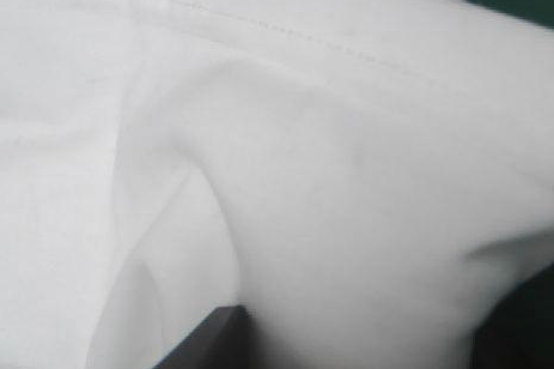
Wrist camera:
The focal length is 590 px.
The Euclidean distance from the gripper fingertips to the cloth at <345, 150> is 0.043 meters.
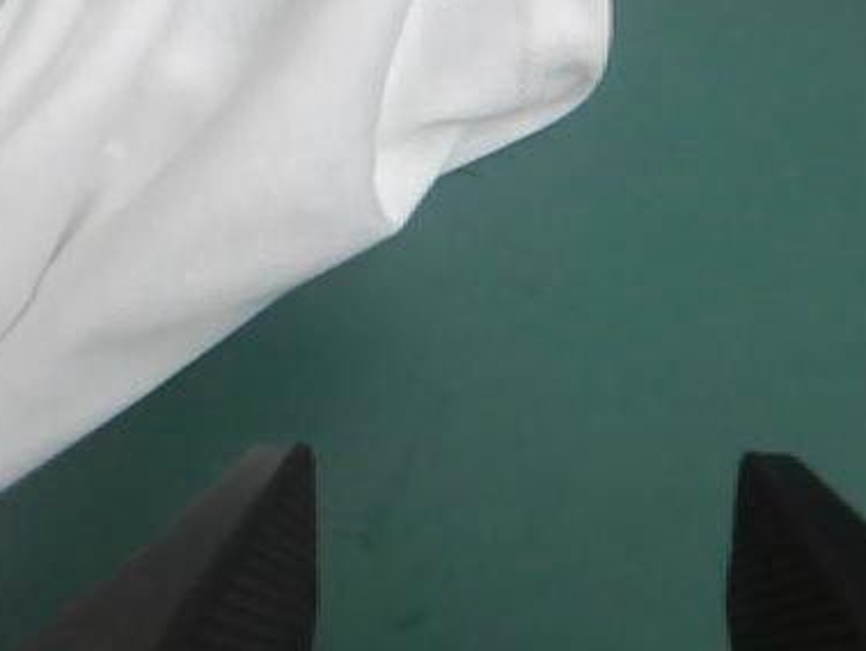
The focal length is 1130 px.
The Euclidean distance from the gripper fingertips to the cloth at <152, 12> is 0.171 meters.
